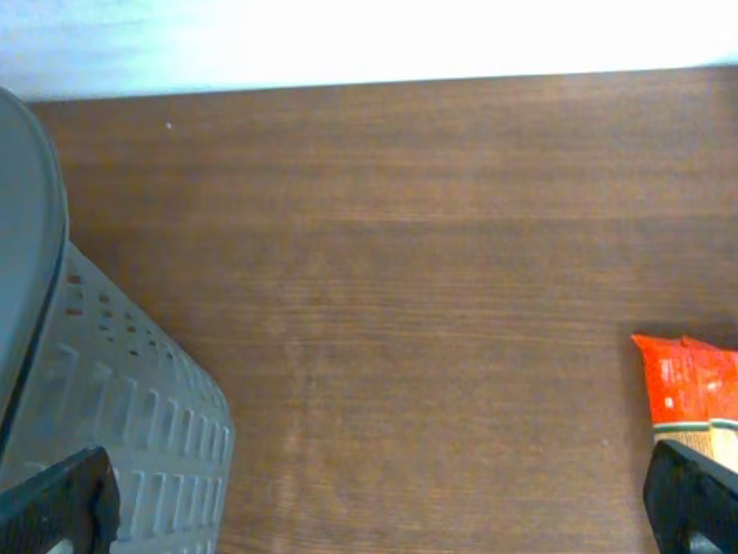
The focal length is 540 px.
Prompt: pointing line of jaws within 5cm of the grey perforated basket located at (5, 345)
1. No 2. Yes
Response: 1

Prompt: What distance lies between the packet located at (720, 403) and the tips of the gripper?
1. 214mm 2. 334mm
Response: 2

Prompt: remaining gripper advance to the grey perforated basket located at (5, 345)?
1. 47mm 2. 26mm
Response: 1

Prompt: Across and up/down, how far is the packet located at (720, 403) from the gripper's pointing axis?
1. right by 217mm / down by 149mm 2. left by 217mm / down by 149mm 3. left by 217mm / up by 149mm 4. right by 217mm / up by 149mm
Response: 1

